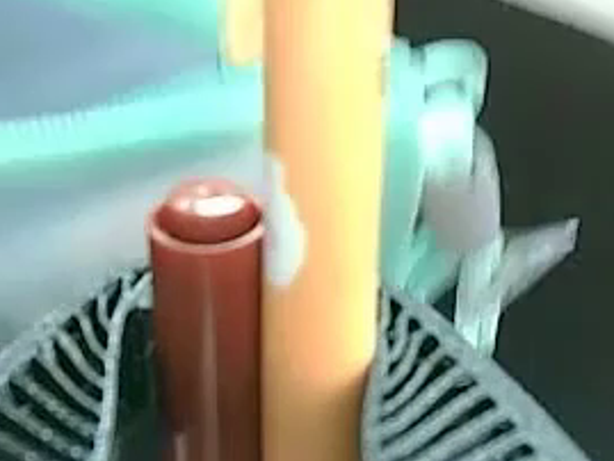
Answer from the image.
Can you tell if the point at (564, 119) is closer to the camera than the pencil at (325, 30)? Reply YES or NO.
NO
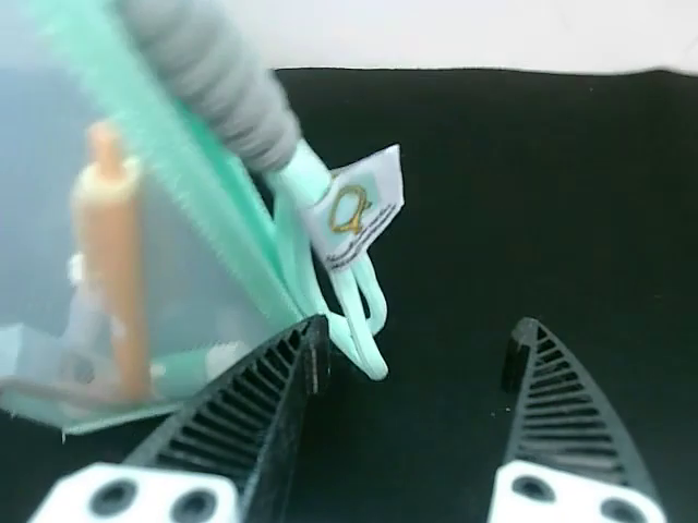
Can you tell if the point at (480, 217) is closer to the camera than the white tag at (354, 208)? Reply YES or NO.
NO
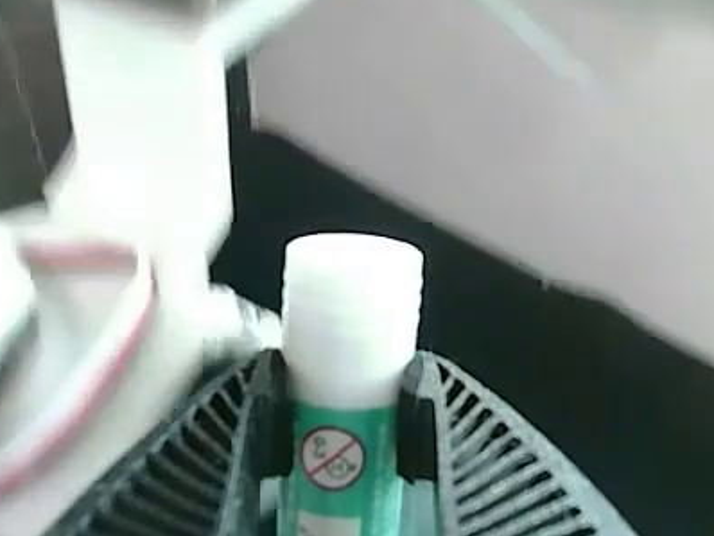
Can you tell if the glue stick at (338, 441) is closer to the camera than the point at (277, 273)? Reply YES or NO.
YES
